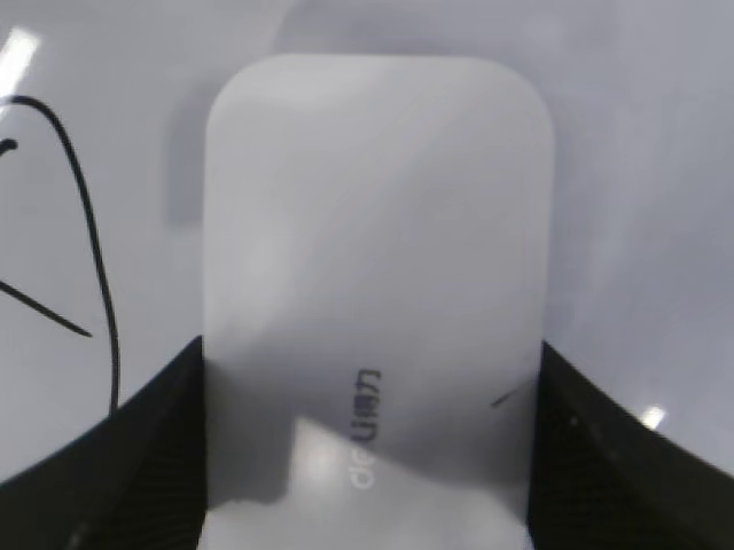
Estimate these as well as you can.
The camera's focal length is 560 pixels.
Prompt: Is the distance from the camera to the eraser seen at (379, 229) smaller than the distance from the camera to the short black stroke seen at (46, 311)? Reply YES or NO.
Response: YES

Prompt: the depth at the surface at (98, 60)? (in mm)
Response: 119 mm

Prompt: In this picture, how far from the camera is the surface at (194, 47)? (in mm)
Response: 119 mm

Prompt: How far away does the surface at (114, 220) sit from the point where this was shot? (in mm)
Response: 127 mm

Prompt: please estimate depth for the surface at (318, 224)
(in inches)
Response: 4.2 in

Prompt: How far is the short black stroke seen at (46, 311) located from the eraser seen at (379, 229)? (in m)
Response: 0.083 m

